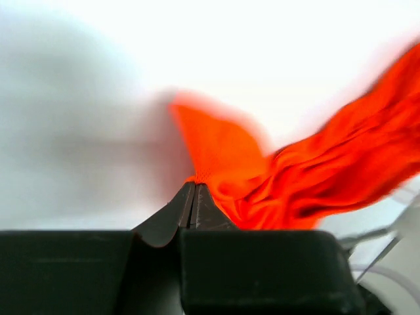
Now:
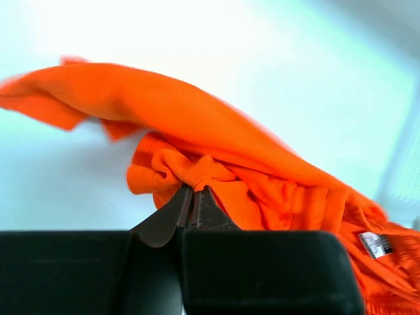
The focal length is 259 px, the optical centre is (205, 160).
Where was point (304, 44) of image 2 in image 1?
out of view
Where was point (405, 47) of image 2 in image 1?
out of view
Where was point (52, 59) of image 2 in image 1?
out of view
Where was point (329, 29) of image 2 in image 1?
out of view
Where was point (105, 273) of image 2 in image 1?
on the gripper
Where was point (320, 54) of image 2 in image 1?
out of view
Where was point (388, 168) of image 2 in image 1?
out of view
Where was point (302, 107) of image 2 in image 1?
out of view
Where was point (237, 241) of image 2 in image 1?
on the gripper
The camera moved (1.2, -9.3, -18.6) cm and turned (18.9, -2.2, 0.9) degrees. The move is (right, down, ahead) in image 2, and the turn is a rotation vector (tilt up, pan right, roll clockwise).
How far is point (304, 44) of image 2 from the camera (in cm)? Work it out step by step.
Same point in image 1: out of view, so can't triangulate
Depth by eye ≈ 40.4 cm
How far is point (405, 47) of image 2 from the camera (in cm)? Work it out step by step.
Same point in image 1: out of view, so can't triangulate
Depth by eye ≈ 49.8 cm
